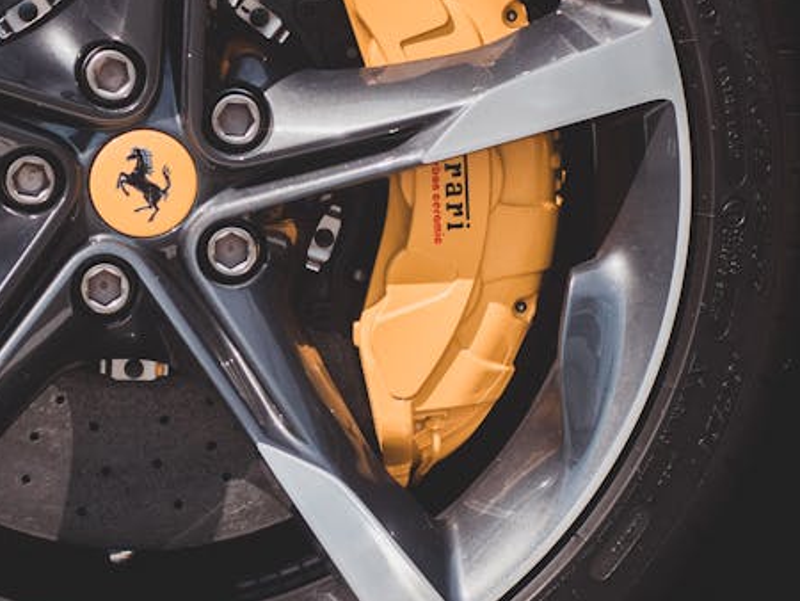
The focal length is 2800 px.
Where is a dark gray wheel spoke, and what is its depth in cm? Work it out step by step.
Location: (459, 102)
Opposite edges: (216, 205), (671, 45)
Span in pixels = √((671 - 216)² + (205 - 45)²) = 482 px
Actual span ≈ 24.1 cm
Distance = focal length × actual span / span in pixels = 2800 × 24.1 / 482 = 140.0 cm
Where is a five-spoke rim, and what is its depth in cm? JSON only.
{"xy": [173, 271], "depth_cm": 139.3}
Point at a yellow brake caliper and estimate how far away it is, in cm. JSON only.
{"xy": [454, 201], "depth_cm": 144.0}
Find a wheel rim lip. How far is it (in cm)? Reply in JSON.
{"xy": [123, 246], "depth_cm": 139.0}
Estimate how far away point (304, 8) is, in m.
1.448
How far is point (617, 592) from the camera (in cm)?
141.4
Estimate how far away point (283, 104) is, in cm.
140.2
